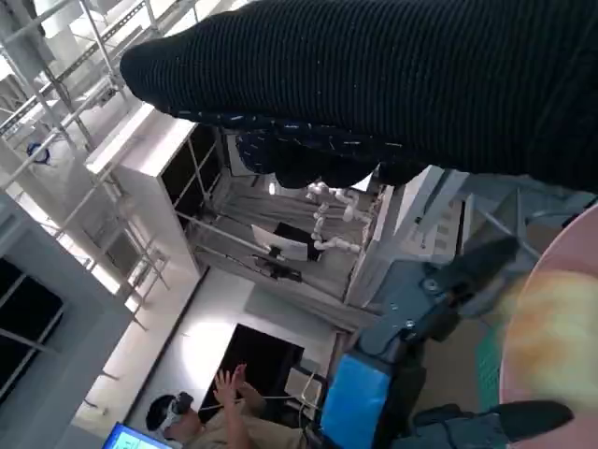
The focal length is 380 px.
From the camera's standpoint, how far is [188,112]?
0.085 m

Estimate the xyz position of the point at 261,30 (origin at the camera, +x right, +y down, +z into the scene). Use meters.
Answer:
(-0.007, -0.039, 0.075)

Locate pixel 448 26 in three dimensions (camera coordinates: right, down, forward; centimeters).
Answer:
(2.6, -3.4, 6.5)

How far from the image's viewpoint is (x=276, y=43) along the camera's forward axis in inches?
2.91

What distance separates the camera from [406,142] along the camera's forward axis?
0.242 feet

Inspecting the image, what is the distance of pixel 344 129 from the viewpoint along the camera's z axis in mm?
75

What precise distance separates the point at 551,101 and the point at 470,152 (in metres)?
0.015

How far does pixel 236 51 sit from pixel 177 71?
0.014m

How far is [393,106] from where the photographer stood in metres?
0.071

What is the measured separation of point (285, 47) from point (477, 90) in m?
0.037

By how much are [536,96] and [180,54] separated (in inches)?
2.71

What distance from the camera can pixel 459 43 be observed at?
6.5 centimetres

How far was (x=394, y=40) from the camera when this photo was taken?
68 millimetres

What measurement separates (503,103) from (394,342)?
131mm

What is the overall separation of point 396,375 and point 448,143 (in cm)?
13.3

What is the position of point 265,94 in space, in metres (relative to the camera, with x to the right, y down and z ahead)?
(-0.007, -0.026, 0.077)

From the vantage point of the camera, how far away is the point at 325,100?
0.240 feet

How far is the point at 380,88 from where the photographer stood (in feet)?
0.230
